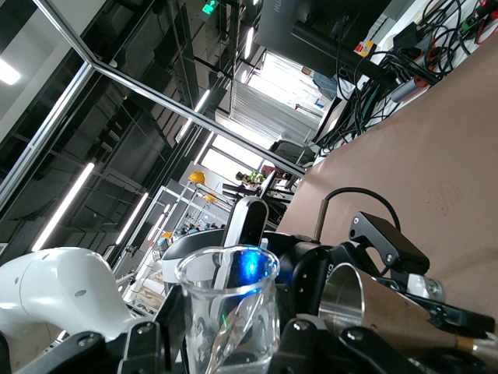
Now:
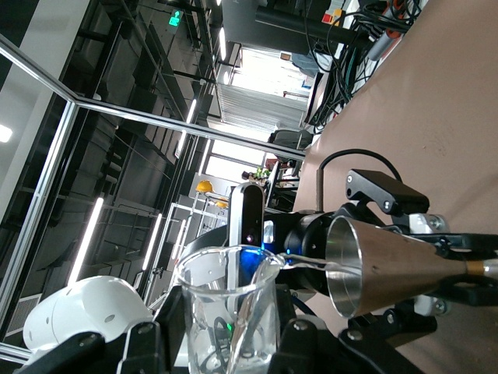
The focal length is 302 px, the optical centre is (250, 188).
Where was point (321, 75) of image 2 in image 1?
[339, 100]
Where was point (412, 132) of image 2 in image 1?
[418, 183]
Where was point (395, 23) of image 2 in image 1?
[425, 73]
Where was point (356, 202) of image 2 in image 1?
[357, 245]
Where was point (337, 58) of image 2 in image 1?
[359, 88]
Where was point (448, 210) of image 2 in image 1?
[439, 270]
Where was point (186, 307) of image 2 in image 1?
on the gripper
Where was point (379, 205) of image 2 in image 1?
[381, 255]
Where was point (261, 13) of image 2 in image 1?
[298, 28]
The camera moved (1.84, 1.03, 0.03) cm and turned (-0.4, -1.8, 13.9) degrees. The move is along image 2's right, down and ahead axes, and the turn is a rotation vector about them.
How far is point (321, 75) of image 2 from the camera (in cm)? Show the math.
Match in image 1: (339, 100)
Lens distortion: small
With the camera's turn undone = (339, 100) rotated by (0.4, 1.8, -13.9) degrees = (325, 77)
Disparity in x = 325 - 321 = 4 px, too small to triangulate
Depth by eye ≈ 131.9 cm
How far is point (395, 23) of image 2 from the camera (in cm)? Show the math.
Match in image 1: (425, 73)
Lens distortion: small
With the camera's turn undone = (425, 73) rotated by (0.4, 1.8, -13.9) degrees = (404, 28)
Disparity in x = 404 - 395 = 9 px, too small to triangulate
Depth by eye ≈ 57.5 cm
